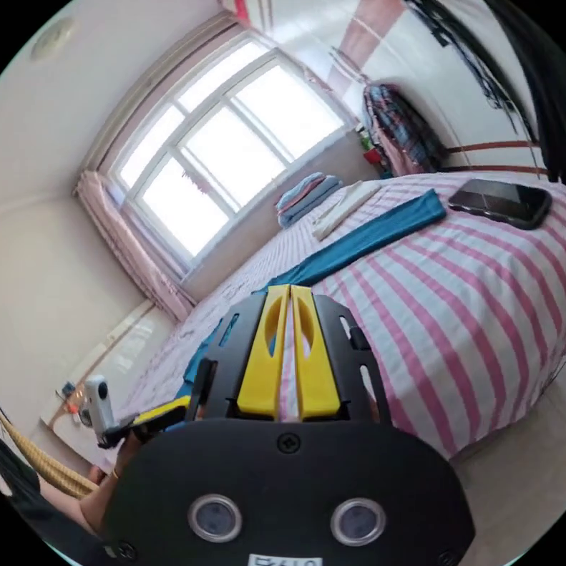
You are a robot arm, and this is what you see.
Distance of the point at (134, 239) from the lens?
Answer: roughly 2.895 m
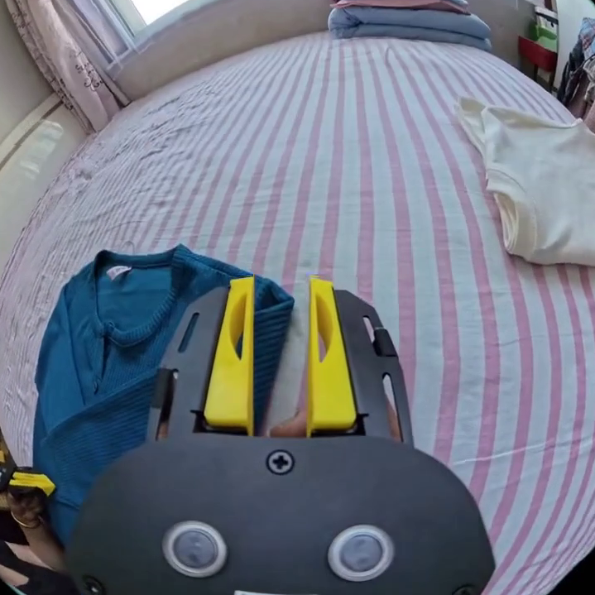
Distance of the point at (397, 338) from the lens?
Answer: roughly 0.243 m
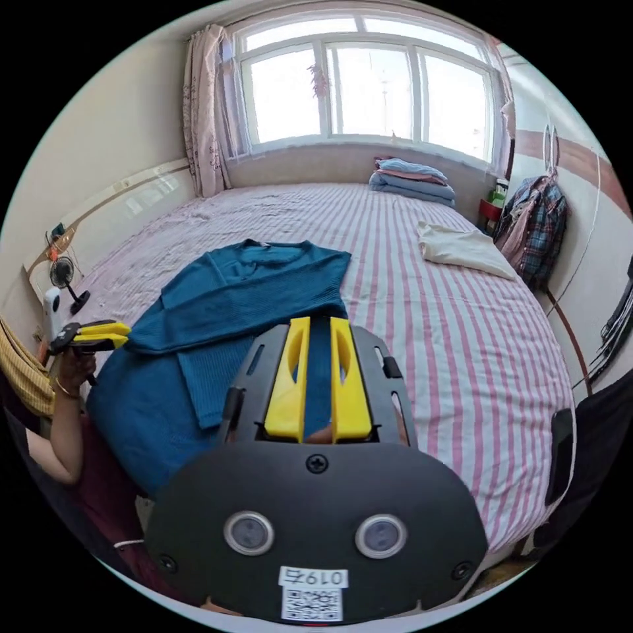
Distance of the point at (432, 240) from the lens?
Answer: roughly 0.681 m
